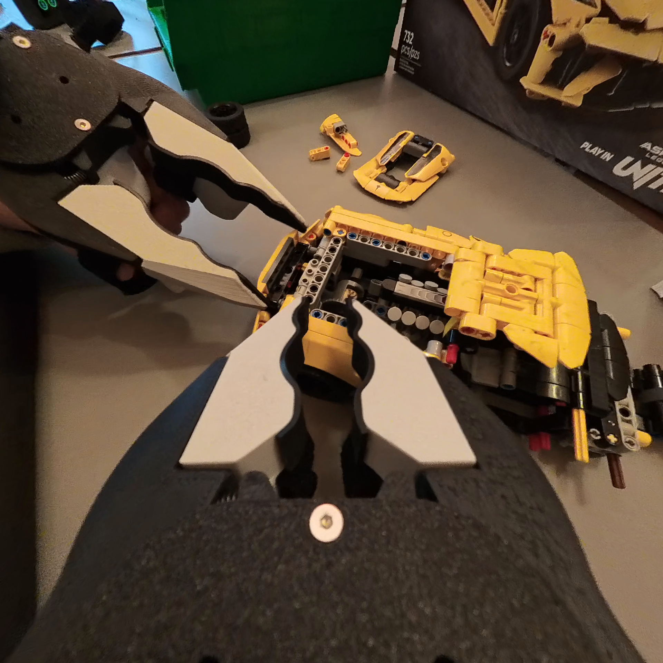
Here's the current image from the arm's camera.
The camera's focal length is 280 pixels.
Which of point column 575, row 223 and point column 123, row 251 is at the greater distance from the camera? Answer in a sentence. That's point column 575, row 223.
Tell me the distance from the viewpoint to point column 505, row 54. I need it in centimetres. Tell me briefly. Estimated at 29.3 cm.
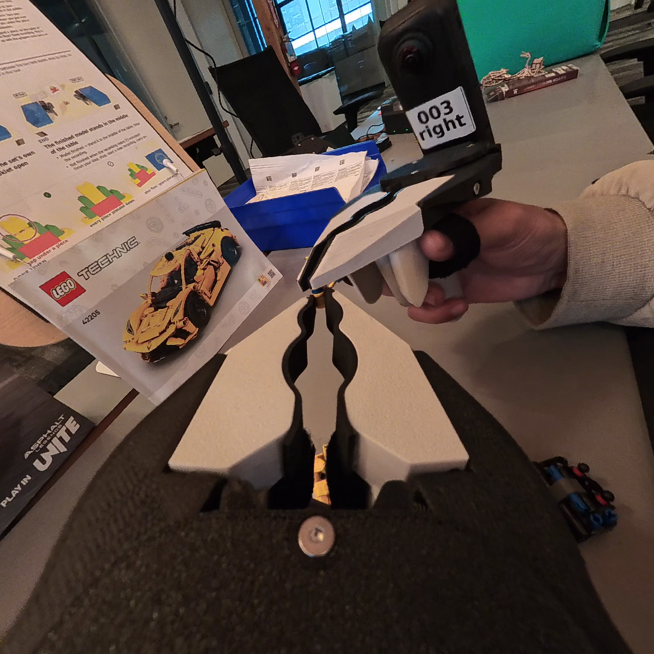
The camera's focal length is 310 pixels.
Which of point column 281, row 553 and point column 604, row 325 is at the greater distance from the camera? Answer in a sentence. That's point column 604, row 325.
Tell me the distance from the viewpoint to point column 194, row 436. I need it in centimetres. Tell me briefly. Estimated at 7.0 cm.
